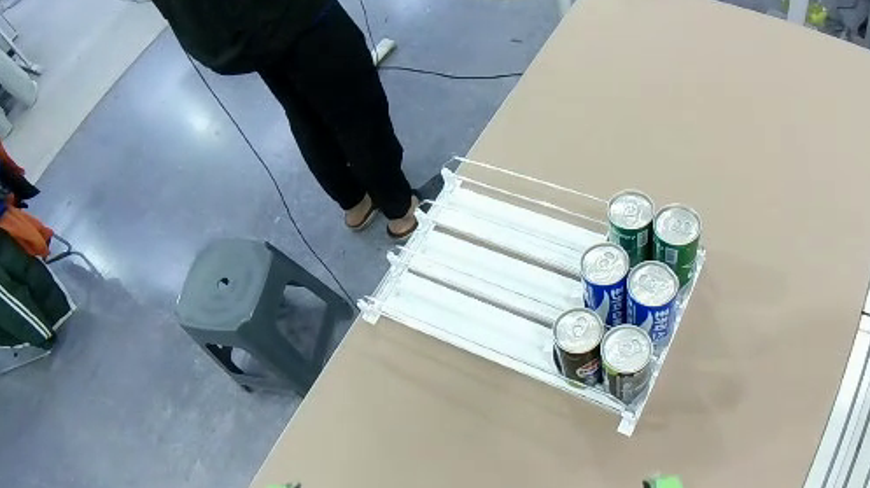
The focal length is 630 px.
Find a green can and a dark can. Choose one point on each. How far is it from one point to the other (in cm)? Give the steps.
Green can: pixel (676, 221), depth: about 64.1 cm
Dark can: pixel (580, 327), depth: about 63.2 cm
Gap across the image: about 15.5 cm
Depth gap = 64.1 - 63.2 = 0.9 cm
Total distance = sqrt(gap across the image^2 + depth gap^2) = sqrt(15.5^2 + 0.9^2) = 15.5 cm
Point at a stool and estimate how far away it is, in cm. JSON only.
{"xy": [233, 305], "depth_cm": 147.9}
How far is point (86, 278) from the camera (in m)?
2.240
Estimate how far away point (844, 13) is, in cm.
206.5
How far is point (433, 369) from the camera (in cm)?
78.3
